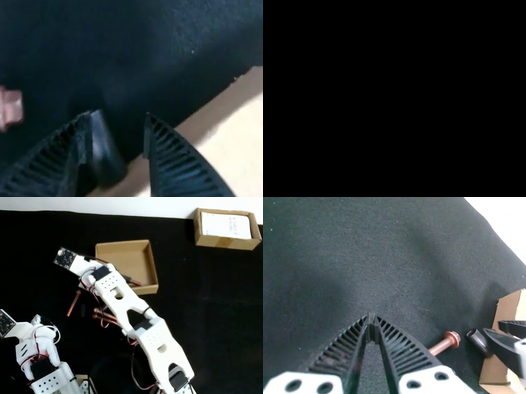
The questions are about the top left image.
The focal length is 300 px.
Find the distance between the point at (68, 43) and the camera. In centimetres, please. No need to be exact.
It's about 16 cm away.
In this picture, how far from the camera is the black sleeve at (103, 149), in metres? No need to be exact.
I'd say 0.14 m.
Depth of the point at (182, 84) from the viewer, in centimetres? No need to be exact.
18 cm.
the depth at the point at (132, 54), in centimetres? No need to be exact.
Roughly 17 cm from the viewpoint.
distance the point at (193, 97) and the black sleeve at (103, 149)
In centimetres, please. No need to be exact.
Roughly 7 cm in a straight line.
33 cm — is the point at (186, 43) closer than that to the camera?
Yep
